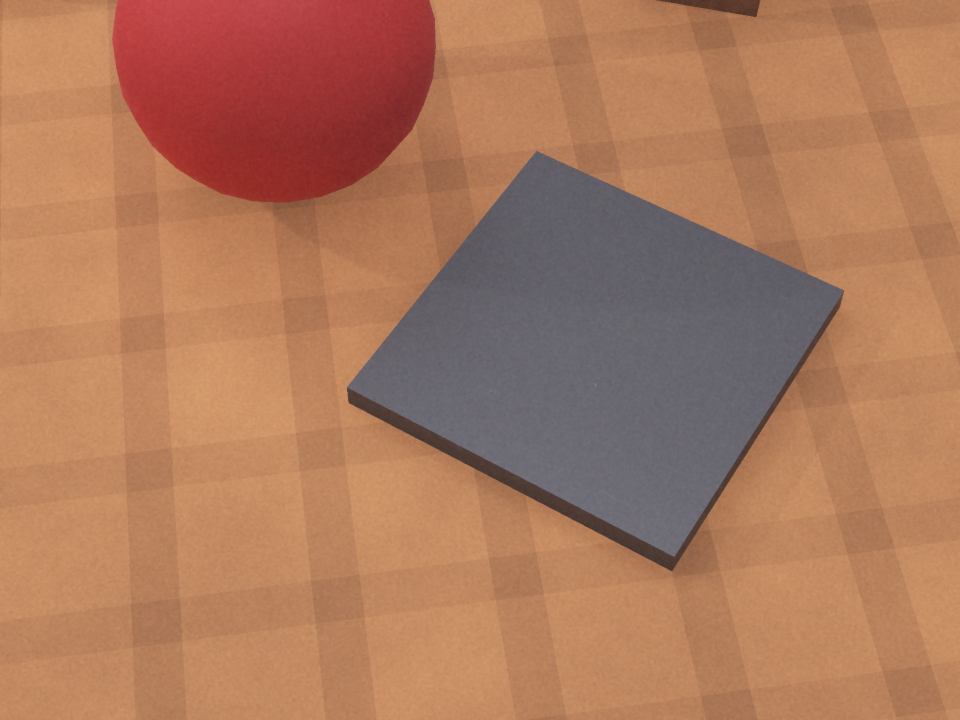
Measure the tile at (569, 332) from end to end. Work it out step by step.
True span ≈ 8.3 cm
Edges: (443, 267), (759, 431)
Span in pixels = √((759 - 443)² + (431 - 267)²) = 356 px
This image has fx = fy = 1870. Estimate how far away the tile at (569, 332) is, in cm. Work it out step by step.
Distance from the camera = focal length × true span / span in pixels = 1870 × 8.3 / 356 = 43.6 cm
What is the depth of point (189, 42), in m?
0.407
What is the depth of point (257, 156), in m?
0.417
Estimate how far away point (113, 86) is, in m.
0.480
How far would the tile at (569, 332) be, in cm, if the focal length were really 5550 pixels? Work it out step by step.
Distance from the camera = focal length × true span / span in pixels = 5550 × 8.3 / 356 = 129.4 cm
